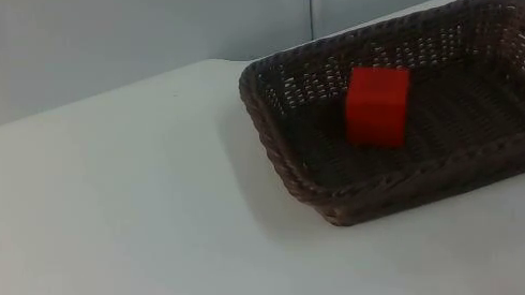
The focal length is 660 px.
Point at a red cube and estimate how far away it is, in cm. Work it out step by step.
Location: (377, 105)
Opposite edges: (372, 145), (379, 68)
Size in the image = √((379 − 372)² + (145 − 68)²) = 77 px
True size ≈ 6.8 cm
Distance from the camera = focal length × true size / size in the image = 660 × 6.8 / 77 = 58.3 cm
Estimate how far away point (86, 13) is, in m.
0.657
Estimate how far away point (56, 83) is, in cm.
70.1
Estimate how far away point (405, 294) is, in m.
0.507
